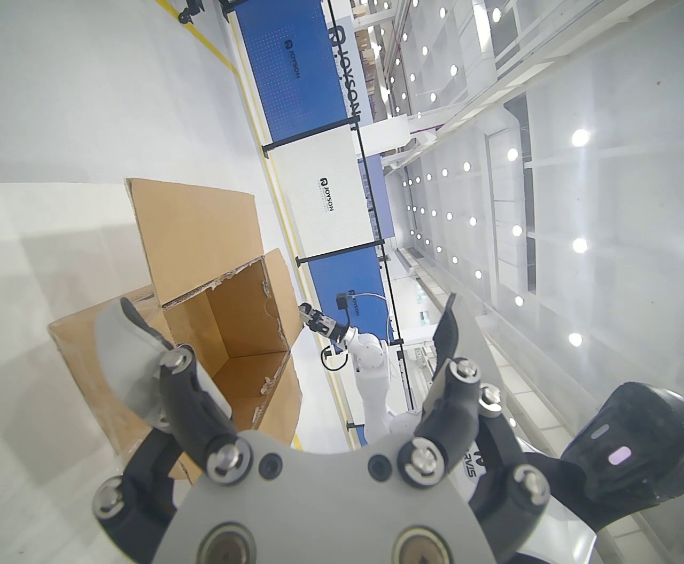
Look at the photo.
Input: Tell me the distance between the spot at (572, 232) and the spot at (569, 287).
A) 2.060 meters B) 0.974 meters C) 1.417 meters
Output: B
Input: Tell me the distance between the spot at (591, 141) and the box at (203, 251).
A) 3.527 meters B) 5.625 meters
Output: B
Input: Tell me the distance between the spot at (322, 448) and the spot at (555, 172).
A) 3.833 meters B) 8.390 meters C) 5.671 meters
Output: C
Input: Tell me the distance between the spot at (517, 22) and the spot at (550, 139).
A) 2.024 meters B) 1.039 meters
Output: A
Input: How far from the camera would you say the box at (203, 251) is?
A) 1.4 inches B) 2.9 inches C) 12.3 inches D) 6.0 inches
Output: C
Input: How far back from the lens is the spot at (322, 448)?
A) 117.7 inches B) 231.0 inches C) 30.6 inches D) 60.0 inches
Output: A
